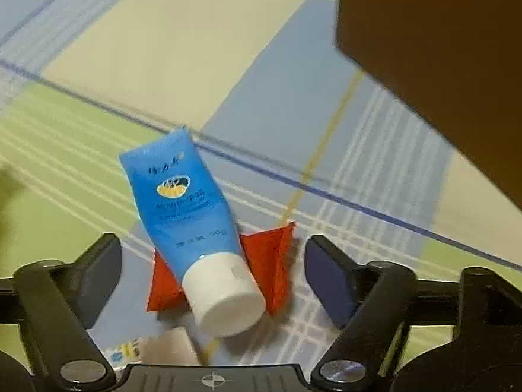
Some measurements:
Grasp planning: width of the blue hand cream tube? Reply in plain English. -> That'd be about 0.035 m.
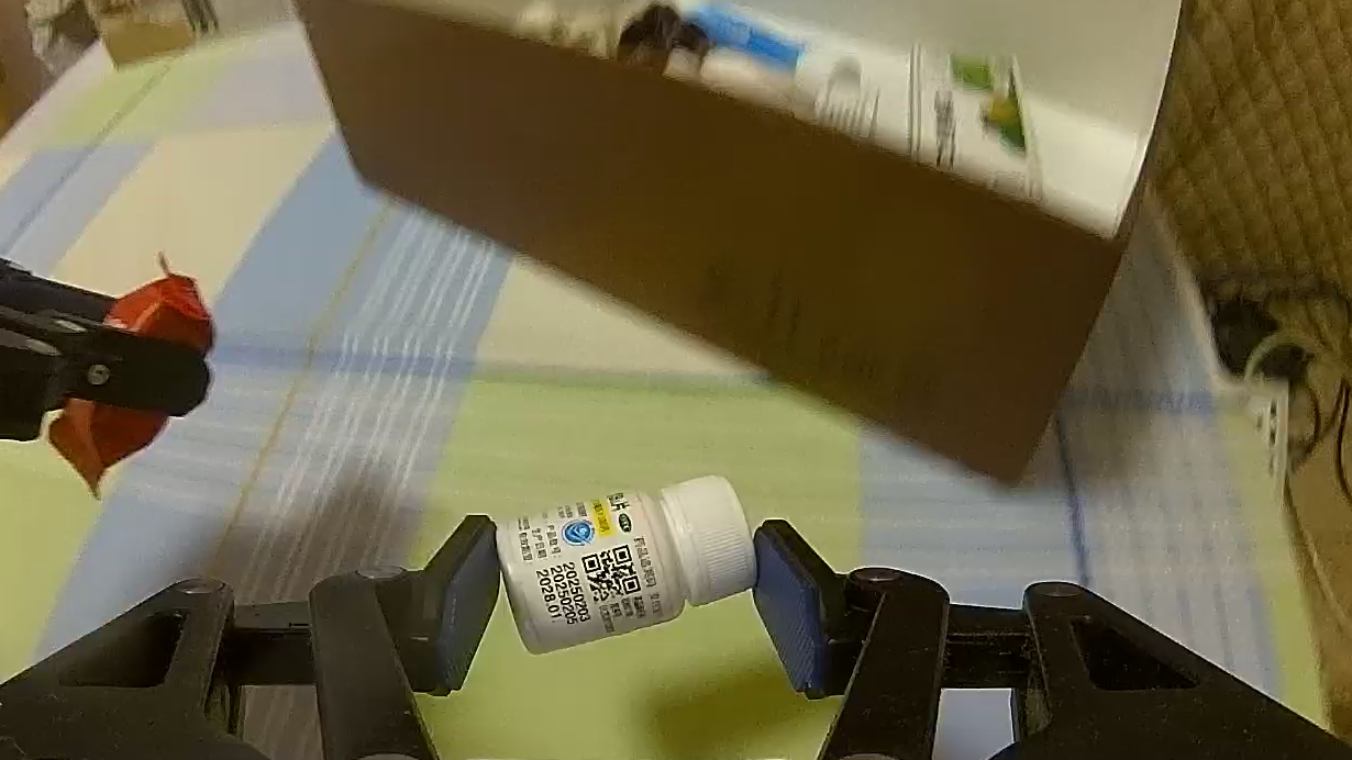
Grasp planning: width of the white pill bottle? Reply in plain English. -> That'd be about 0.023 m.
